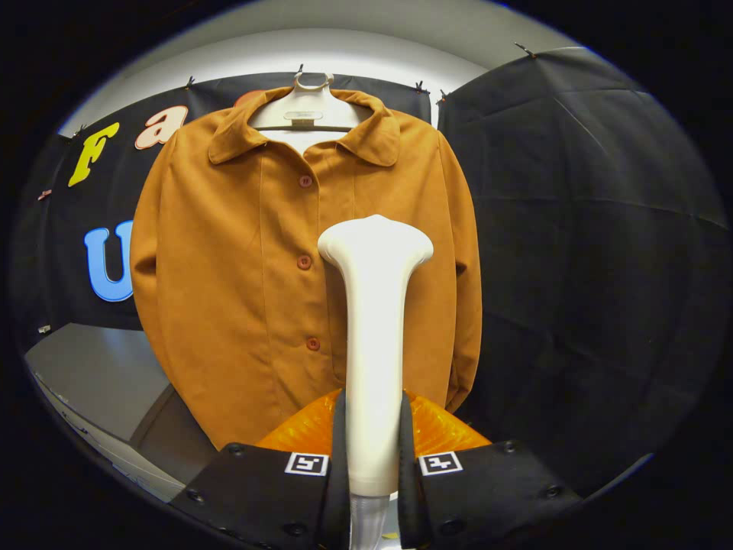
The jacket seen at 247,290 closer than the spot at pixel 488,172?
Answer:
Yes.
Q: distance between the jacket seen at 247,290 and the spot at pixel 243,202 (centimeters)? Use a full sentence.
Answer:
The segment joining the jacket seen at 247,290 and the spot at pixel 243,202 has a length of 11 centimeters.
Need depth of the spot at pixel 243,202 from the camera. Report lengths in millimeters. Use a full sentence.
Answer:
Looking through the camera, the spot at pixel 243,202 is about 242 millimeters away.
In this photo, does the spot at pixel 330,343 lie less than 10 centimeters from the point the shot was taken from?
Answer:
No.
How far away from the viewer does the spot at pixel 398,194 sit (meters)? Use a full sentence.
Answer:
Along the camera's viewing axis, the spot at pixel 398,194 is 0.29 meters out.
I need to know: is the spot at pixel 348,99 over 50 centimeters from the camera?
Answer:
No.
